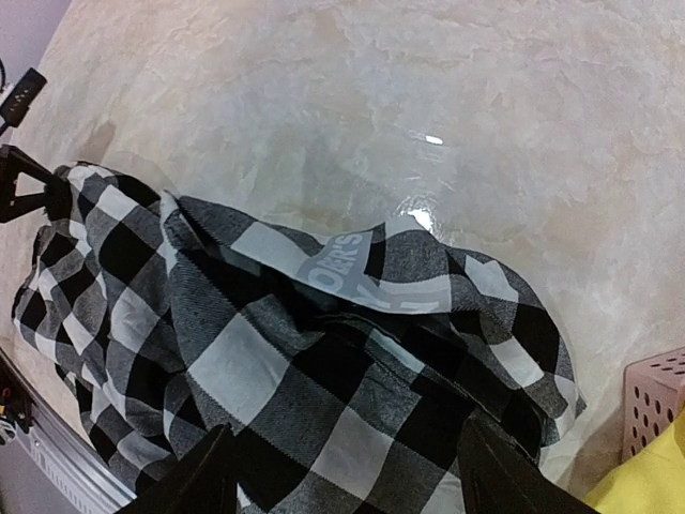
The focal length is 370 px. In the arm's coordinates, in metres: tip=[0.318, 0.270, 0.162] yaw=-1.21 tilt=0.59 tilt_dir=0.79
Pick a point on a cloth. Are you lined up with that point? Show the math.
Cloth: at (346, 350)
Spot straight below the gripper: (401, 362)
Offset right in the image: about -0.028 m
Offset up in the image: about 0.011 m
Image right, in the arm's axes = (cos(yaw), sin(yaw)) = (cos(-1.21), sin(-1.21)) = (0.353, -0.936)
Image up, in the arm's axes = (-sin(yaw), cos(yaw)) = (0.936, 0.353)
Move = offset right * image right + offset up * image up = -0.028 * (0.353, -0.936) + 0.011 * (0.936, 0.353) = (0.000, 0.030) m
New position = tip + move = (0.318, 0.270) + (0.000, 0.030) = (0.318, 0.300) m
Length of the move = sqrt(0.000^2 + 0.030^2) = 0.030 m
Lined up (within 0.02 m)? 0.030 >= 0.02, so no
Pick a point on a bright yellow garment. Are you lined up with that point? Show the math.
Bright yellow garment: at (624, 486)
Spot straight below the gripper: (401, 362)
Offset right in the image: about 0.127 m
Offset up in the image: about -0.066 m
Image right, in the arm's axes = (cos(yaw), sin(yaw)) = (cos(-1.21), sin(-1.21)) = (0.353, -0.936)
Image up, in the arm's axes = (-sin(yaw), cos(yaw)) = (0.936, 0.353)
Move = offset right * image right + offset up * image up = 0.127 * (0.353, -0.936) + (-0.066) * (0.936, 0.353) = (-0.017, -0.142) m
New position = tip + move = (0.318, 0.270) + (-0.017, -0.142) = (0.301, 0.128) m
Length of the move = sqrt((-0.017)^2 + (-0.142)^2) = 0.143 m
Lined up (within 0.02 m)? 0.143 >= 0.02, so no
